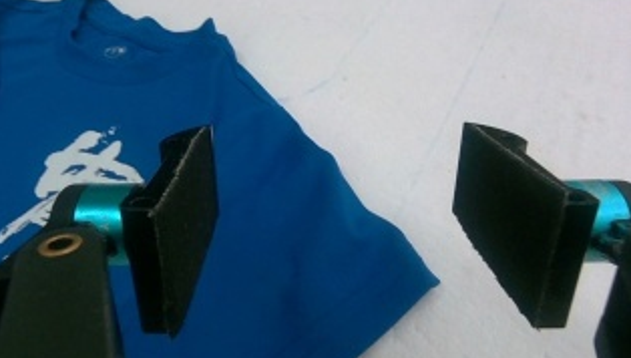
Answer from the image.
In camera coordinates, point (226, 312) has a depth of 7 inches.
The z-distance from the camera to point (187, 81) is 10 inches.
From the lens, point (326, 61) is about 11 inches away.
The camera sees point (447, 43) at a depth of 11 inches.
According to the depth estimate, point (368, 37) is 11 inches from the camera.
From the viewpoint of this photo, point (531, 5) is 11 inches away.
